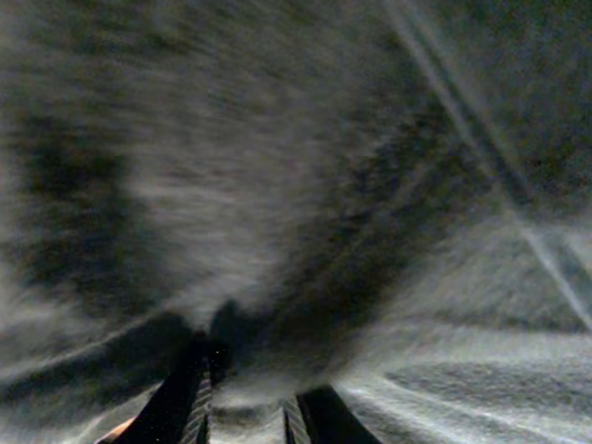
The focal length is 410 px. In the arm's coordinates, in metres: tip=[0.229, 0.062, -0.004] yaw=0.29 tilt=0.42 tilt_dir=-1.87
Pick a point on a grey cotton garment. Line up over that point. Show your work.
Grey cotton garment: at (324, 177)
Where the gripper would land: (245, 365)
Offset right in the picture ≈ 0.011 m
Offset up in the picture ≈ 0.053 m
Picture right, in the arm's axes = (cos(yaw), sin(yaw)) = (cos(0.29), sin(0.29)) = (0.958, 0.286)
Picture up, in the arm's axes = (-sin(yaw), cos(yaw)) = (-0.286, 0.958)
Move = offset right × picture right + offset up × picture up = 0.011 × (0.958, 0.286) + 0.053 × (-0.286, 0.958) = (-0.005, 0.054) m
New position = tip + move = (0.229, 0.062) + (-0.005, 0.054) = (0.224, 0.116) m
Distance to move = √((-0.005)² + 0.054²) = 0.054 m
Lined up before moving (within 0.02 m)? 0.054 ≥ 0.02, so no
